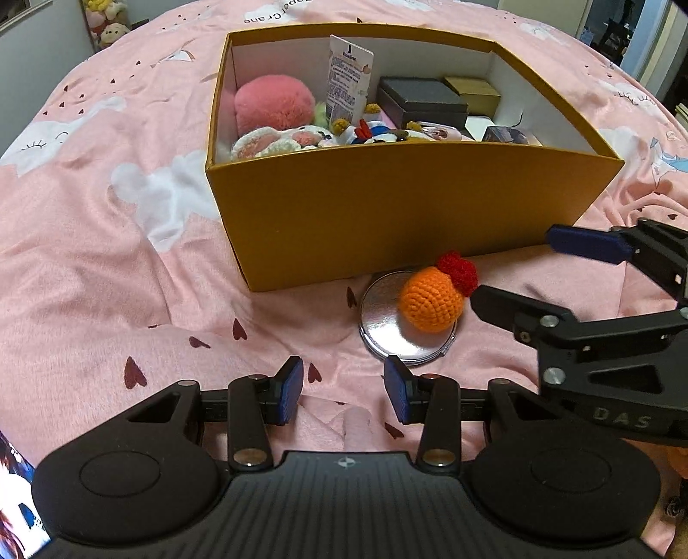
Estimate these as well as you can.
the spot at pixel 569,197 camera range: 0.199 metres.
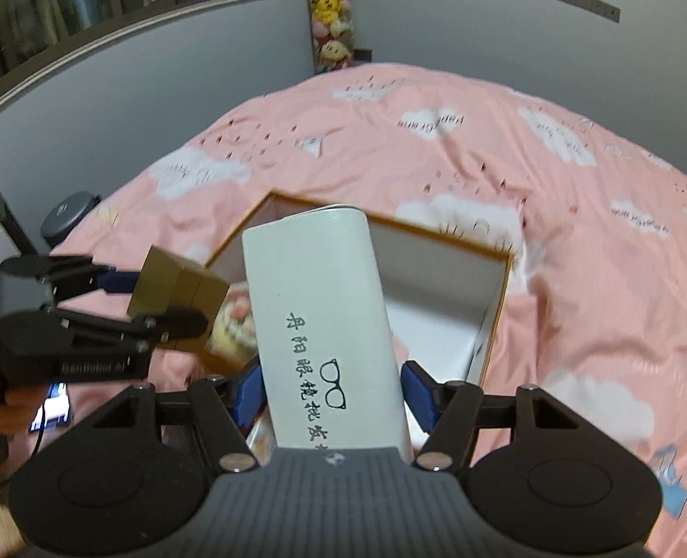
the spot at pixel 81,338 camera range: 0.118 metres.
